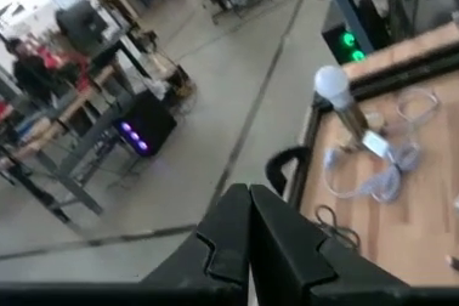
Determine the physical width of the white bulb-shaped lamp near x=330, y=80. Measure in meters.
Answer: 0.056 m.
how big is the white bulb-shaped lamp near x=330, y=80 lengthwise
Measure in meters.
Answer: 0.078 m.
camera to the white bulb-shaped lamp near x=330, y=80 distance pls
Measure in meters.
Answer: 0.684 m.
